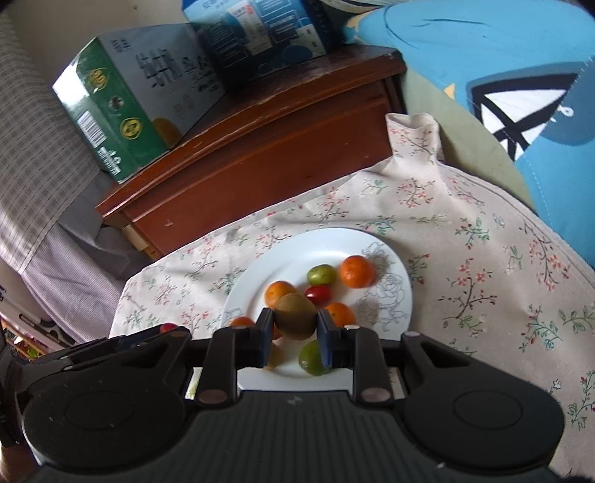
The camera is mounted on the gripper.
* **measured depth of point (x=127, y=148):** 305 mm
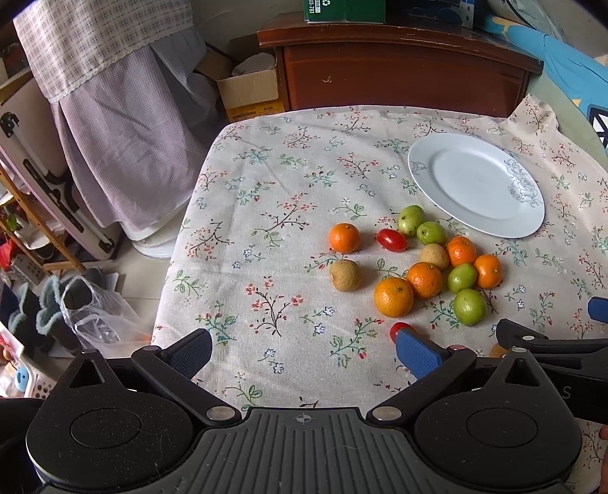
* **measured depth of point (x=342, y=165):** 353 mm
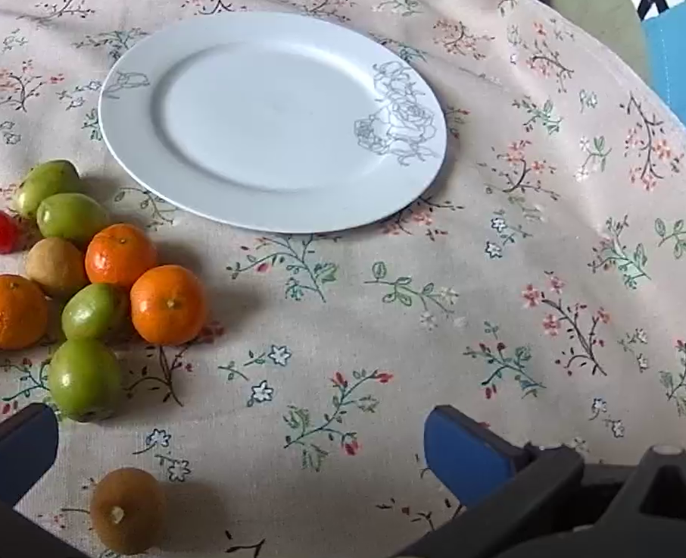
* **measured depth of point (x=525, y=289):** 282 mm
